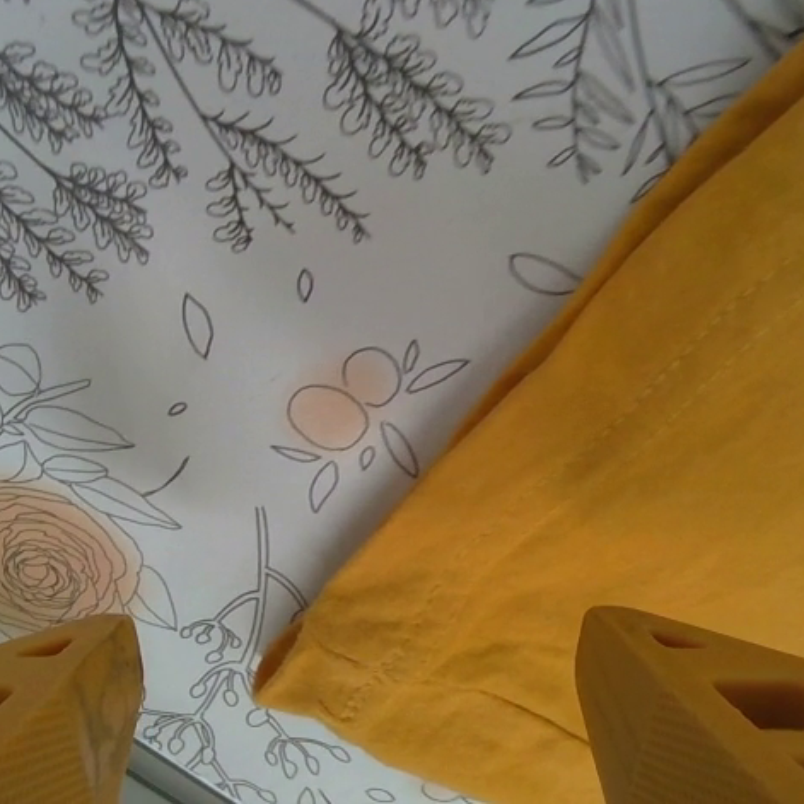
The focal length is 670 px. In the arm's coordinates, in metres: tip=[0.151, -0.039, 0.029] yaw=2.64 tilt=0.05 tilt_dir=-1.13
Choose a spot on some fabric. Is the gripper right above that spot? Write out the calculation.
Fabric: pixel (683, 454)
Spot straight below the gripper: (362, 547)
Error right in the picture: about 0.049 m
Error up in the picture: about 0.018 m
Picture right, in the arm's axes = (cos(yaw), sin(yaw)) = (cos(2.64), sin(2.64)) = (-0.877, 0.481)
Picture up, in the arm's axes = (-sin(yaw), cos(yaw)) = (-0.481, -0.877)
Move = error right * picture right + error up * picture up = 0.049 * (-0.877, 0.481) + 0.018 * (-0.481, -0.877) = (-0.052, 0.008) m
New position = tip + move = (0.151, -0.039) + (-0.052, 0.008) = (0.099, -0.031) m
Distance to move = sqrt((-0.052)^2 + 0.008^2) = 0.053 m
Lined up (within 0.02 m)? 0.053 >= 0.02, so no
